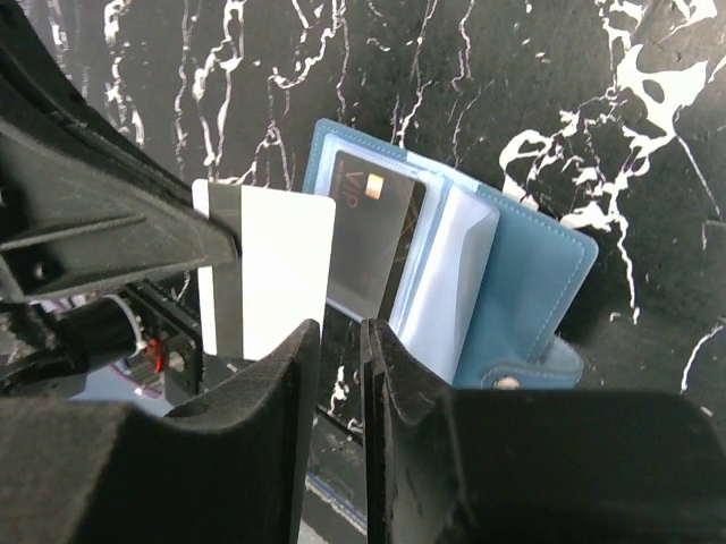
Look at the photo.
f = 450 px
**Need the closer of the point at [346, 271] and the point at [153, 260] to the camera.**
The point at [153, 260]

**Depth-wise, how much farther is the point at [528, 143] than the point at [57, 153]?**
1.6 in

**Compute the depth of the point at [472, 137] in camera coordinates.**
7.8 in

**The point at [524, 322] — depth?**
6.9 in

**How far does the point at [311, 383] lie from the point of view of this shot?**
4.9 in

